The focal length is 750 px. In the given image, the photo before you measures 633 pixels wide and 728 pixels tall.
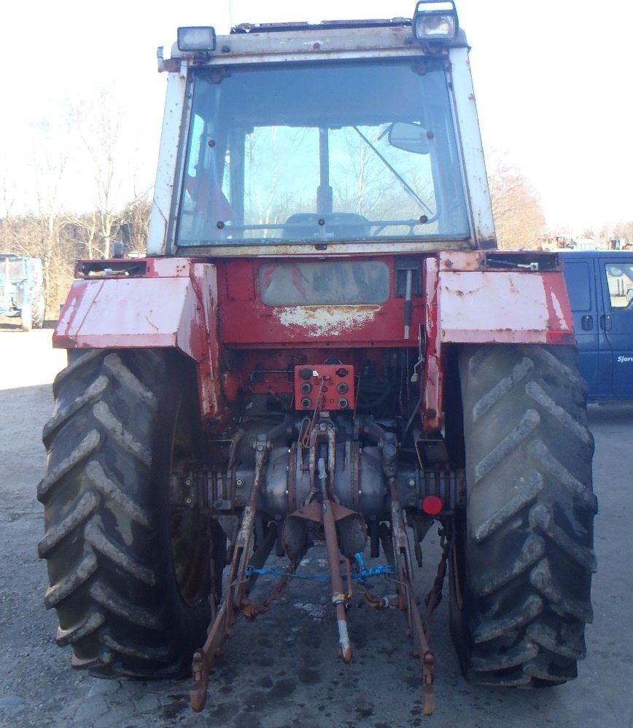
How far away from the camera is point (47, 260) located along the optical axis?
2728 cm

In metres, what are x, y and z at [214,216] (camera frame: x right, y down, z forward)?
(-0.45, -0.65, 3.28)

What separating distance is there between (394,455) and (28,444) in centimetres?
593

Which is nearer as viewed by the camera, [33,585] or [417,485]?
[417,485]

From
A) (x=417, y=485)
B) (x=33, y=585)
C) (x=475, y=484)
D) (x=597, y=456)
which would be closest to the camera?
(x=475, y=484)

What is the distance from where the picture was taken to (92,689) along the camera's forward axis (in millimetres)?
2986

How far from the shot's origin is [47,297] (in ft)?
87.8

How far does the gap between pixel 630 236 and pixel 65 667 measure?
5196 centimetres

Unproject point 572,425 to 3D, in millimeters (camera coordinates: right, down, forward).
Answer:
(853, 204, 2496)

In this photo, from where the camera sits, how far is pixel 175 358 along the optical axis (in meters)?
2.89

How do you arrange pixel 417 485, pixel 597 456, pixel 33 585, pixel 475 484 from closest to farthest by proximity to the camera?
pixel 475 484 → pixel 417 485 → pixel 33 585 → pixel 597 456

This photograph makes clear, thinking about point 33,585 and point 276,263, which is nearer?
point 276,263

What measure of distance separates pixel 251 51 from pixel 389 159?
0.75 metres

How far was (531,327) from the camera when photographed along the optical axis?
2.49 m

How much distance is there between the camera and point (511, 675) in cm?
248

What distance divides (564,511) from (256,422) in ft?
4.98

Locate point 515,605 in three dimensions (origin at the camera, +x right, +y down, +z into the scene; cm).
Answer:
(64, 78, 242)

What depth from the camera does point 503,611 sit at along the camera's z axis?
2.44m

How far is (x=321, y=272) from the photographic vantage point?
309 cm

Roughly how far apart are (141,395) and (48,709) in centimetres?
129

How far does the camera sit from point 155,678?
275 centimetres

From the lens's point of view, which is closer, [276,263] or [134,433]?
[134,433]

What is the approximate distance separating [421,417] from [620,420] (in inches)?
264
